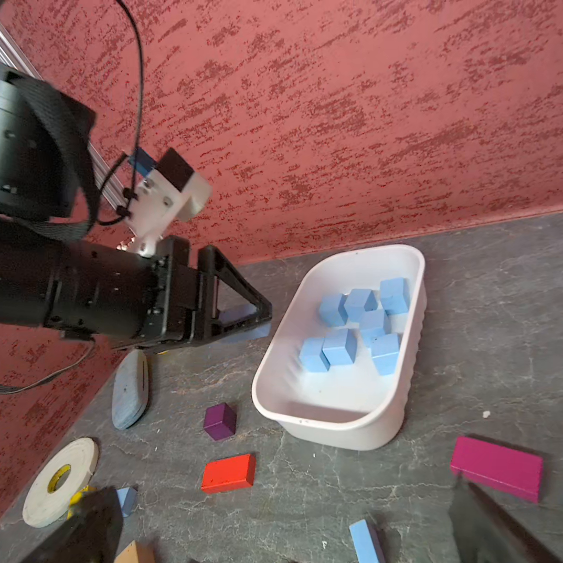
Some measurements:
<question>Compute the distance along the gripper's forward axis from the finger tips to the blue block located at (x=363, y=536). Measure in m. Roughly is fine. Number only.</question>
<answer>0.11</answer>
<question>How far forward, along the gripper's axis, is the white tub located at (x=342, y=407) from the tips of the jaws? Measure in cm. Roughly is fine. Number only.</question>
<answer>25</answer>
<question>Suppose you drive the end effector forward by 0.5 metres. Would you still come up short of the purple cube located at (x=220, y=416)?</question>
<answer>No</answer>
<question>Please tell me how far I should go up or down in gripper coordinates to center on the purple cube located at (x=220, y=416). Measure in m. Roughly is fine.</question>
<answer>0.22 down</answer>
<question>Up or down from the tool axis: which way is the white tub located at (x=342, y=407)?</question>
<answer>down</answer>
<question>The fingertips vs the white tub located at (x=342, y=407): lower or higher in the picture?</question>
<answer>Lower</answer>
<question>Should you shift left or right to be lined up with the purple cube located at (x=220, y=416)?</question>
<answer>left</answer>
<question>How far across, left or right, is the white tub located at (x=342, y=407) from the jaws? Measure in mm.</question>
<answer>66 to the right</answer>
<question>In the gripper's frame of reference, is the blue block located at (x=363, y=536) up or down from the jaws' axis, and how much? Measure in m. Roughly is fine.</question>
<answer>0.18 down</answer>
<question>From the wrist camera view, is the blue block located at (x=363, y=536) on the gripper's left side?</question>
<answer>No</answer>
